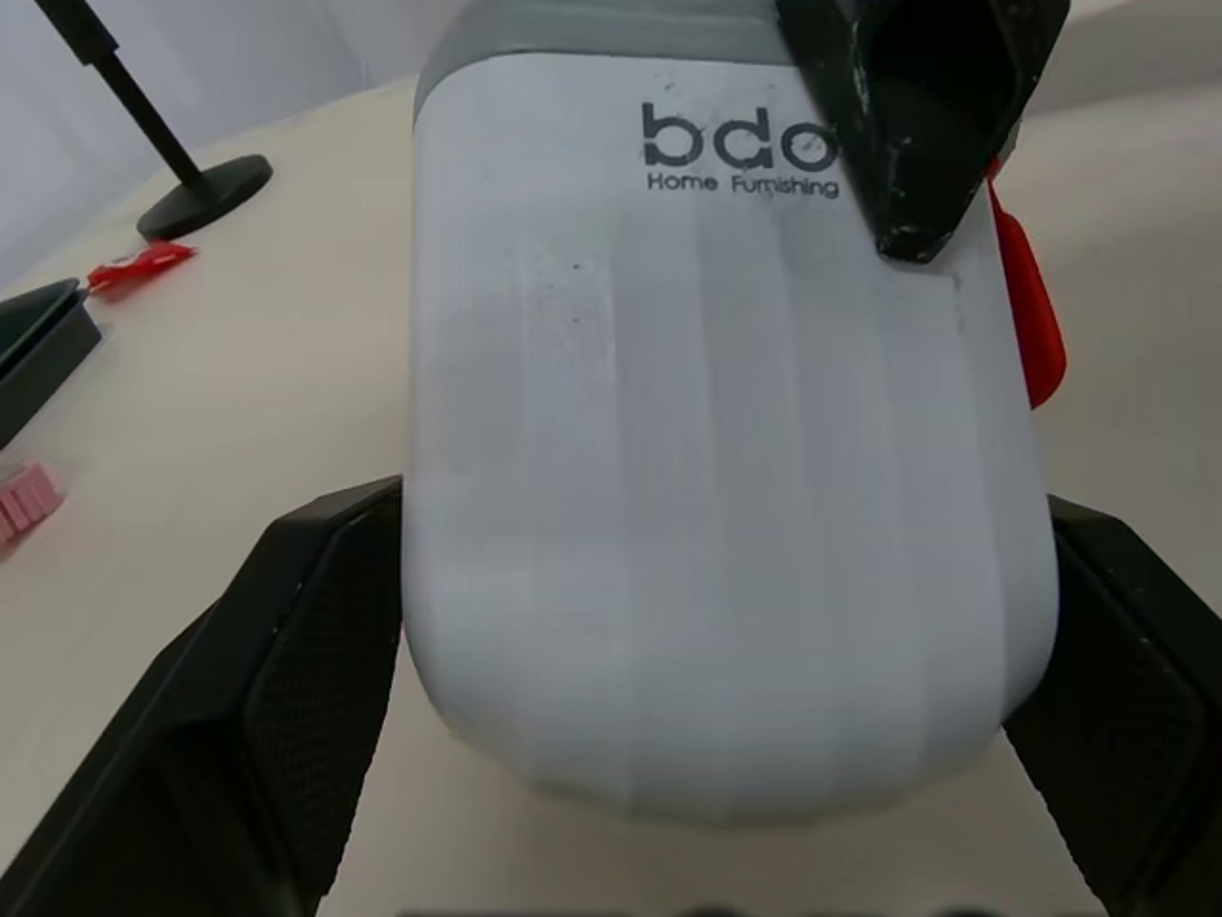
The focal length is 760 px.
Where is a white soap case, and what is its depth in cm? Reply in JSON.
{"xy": [726, 480], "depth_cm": 6.5}
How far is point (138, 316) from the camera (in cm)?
39.6
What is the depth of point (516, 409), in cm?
6.7
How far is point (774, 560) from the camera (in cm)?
6.4
